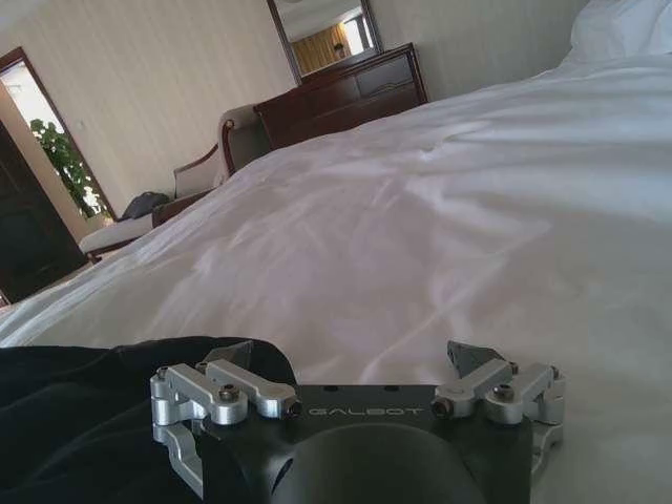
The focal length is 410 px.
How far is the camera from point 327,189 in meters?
0.615

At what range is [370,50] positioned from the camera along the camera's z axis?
2.982 m

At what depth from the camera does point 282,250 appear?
41.8 centimetres

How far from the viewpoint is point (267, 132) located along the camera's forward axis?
117.31 inches

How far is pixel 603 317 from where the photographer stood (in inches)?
7.56

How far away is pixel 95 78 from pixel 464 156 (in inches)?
161.45

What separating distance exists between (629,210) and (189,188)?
148.96 inches

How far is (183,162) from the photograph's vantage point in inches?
147.42

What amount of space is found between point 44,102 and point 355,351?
4.974 meters

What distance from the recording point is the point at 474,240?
305 mm

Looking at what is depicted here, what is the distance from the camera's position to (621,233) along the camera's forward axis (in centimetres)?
24.4

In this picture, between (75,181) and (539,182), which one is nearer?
(539,182)

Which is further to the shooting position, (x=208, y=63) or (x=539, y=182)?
(x=208, y=63)

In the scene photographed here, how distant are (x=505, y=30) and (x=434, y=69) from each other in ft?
1.676

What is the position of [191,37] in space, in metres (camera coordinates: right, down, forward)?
(-1.113, -1.735, 3.259)

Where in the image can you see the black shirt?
(75,420)

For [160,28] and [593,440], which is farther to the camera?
[160,28]

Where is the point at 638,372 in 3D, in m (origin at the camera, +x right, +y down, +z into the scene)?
(0.120, 0.046, 0.159)
